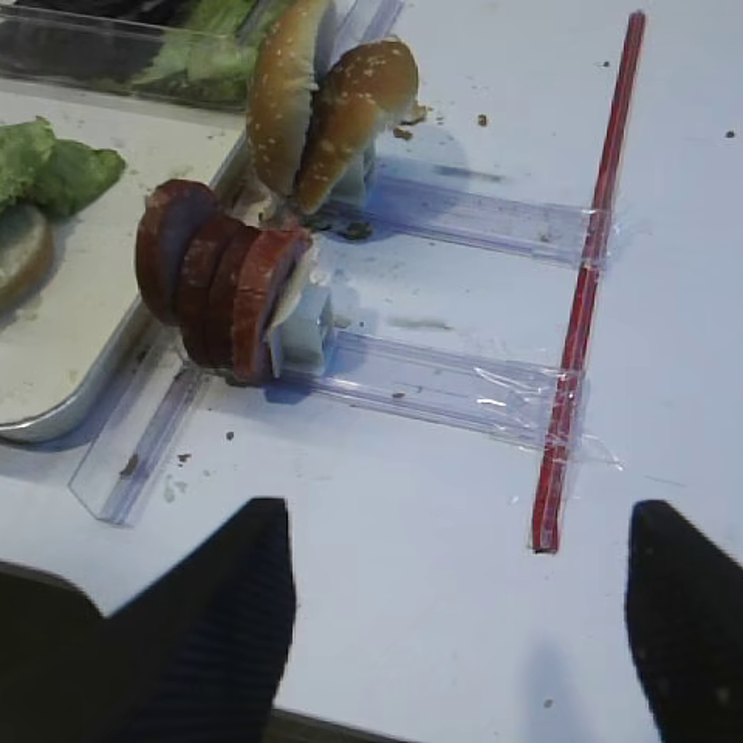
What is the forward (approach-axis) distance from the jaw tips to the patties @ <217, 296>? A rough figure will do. About 19 cm.
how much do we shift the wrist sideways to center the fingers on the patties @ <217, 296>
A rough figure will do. 9 cm left.
